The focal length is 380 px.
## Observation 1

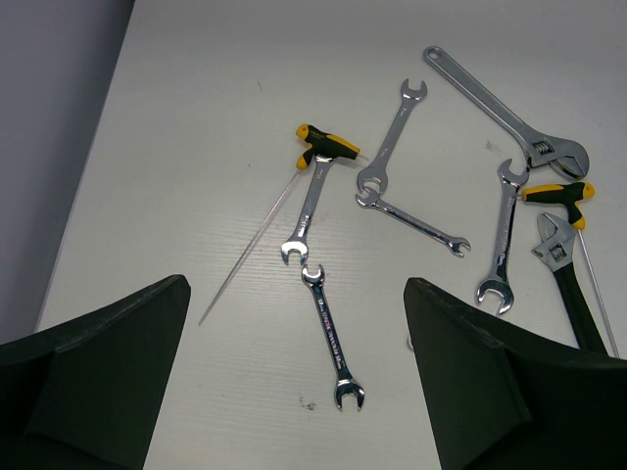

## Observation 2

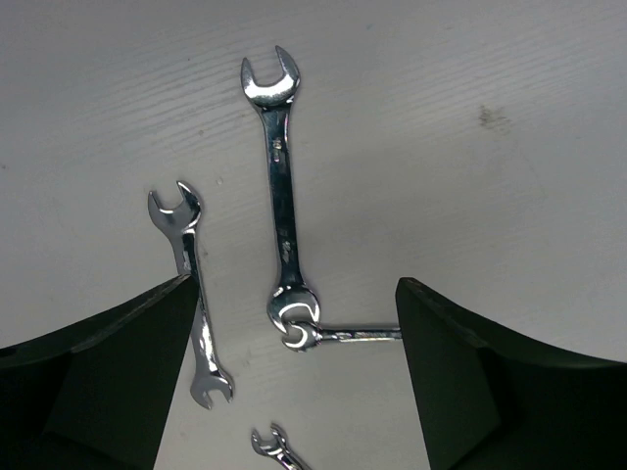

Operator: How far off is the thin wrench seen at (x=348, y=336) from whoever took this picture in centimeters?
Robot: 26.1 cm
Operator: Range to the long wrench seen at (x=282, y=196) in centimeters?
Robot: 23.5 cm
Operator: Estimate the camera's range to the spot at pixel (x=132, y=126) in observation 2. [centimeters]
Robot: 22.1 cm
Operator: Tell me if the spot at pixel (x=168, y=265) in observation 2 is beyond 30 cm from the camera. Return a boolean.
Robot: false
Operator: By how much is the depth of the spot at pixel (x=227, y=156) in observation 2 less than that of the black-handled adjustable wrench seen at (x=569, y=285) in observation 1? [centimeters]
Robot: 16.1 cm
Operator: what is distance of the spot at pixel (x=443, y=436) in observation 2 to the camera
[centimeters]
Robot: 10.2 cm
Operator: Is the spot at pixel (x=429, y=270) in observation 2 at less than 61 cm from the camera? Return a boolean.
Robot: true
